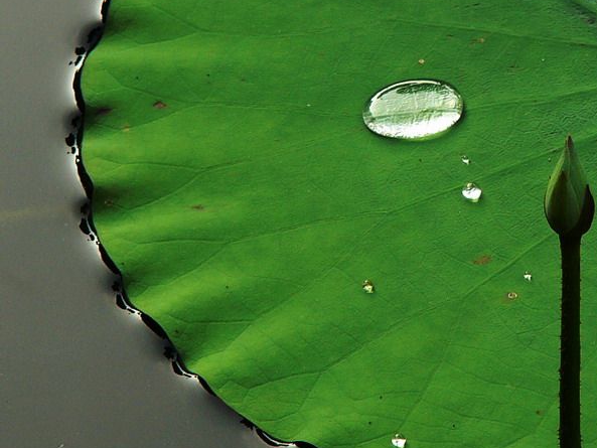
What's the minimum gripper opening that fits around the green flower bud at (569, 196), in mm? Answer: 17mm
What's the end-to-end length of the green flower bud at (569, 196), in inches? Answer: 1.5in
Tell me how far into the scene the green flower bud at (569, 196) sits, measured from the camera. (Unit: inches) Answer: 18.9in
